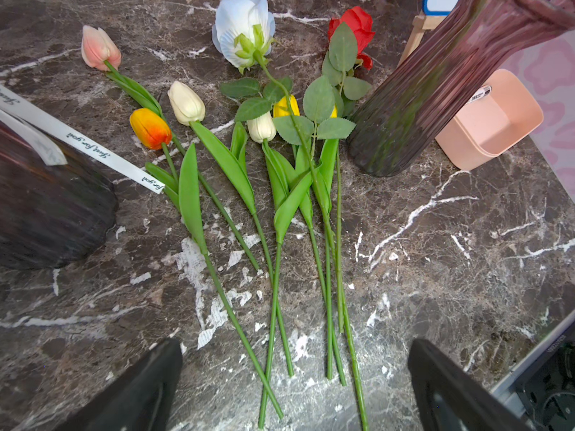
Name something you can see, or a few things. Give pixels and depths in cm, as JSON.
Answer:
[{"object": "marble worktop", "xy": [481, 261], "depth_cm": 34.3}, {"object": "red rose", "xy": [357, 26], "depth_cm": 34.7}]

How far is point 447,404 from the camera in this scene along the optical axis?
7.6 cm

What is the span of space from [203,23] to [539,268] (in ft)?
2.036

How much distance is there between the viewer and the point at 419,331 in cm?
29.2

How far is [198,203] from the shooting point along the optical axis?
0.259m

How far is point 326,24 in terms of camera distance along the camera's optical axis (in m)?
0.417

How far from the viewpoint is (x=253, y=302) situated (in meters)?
0.262

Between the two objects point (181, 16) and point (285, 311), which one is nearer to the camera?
point (285, 311)

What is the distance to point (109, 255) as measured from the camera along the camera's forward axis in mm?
246

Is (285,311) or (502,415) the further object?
(285,311)

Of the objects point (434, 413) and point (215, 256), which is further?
point (215, 256)

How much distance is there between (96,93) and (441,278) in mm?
487

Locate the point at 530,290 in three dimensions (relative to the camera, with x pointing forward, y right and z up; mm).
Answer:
(348, 361, -105)

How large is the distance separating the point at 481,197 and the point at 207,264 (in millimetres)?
422

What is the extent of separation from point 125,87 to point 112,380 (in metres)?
0.287

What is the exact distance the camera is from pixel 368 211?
32.7 centimetres

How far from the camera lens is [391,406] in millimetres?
261

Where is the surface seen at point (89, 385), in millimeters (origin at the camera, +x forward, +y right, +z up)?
(214, -171, -138)
